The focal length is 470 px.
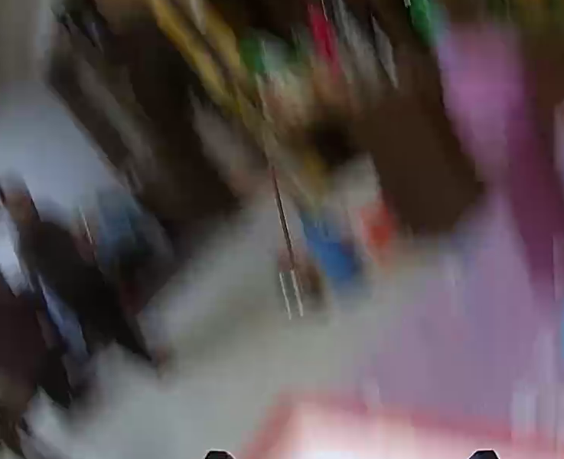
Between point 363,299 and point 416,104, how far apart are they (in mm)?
846

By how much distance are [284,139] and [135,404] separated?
1647 mm

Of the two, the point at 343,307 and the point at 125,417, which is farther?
the point at 125,417

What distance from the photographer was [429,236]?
191.1cm

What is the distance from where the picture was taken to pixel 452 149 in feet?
5.013

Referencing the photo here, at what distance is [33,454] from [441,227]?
5.702 ft

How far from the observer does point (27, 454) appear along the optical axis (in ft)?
4.218

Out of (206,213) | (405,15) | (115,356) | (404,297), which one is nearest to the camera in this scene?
(405,15)

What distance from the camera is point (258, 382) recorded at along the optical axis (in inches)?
75.09

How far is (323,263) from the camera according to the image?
2.031 m

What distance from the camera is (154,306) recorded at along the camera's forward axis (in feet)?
11.846

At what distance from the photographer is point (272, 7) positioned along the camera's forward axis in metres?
2.113

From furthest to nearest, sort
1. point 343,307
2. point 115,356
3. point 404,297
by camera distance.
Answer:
point 115,356
point 343,307
point 404,297

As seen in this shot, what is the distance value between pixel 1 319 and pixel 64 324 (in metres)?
0.568

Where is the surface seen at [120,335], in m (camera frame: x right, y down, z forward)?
(-1.139, 0.682, 3.110)

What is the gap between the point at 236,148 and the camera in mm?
5235

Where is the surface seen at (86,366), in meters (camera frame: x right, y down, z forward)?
(-1.503, 0.944, 3.244)

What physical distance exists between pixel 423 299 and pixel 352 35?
1.565 m

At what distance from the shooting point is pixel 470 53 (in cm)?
32.2

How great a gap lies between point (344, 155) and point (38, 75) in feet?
13.097

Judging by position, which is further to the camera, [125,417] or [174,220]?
[174,220]

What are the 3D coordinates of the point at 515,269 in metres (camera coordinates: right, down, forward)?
(0.230, 0.032, 0.429)

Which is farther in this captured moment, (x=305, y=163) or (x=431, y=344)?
(x=305, y=163)
